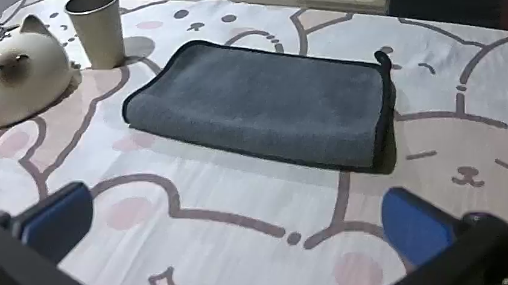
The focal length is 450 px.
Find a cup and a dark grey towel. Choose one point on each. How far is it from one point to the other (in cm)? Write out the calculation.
Cup: at (95, 15), depth ≈ 59.0 cm
Dark grey towel: at (269, 105), depth ≈ 52.9 cm
Difference in the image plane ≈ 26.2 cm
Depth difference = 59.0 - 52.9 = 6.1 cm
Distance = √(difference in the image plane² + depth difference²) = √(26.2² + 6.1²) = 26.9 cm
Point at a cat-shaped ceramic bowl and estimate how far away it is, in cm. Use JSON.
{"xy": [19, 75], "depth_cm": 54.4}
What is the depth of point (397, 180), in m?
0.429
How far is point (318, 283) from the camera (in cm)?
34.8
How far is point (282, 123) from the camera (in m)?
0.495
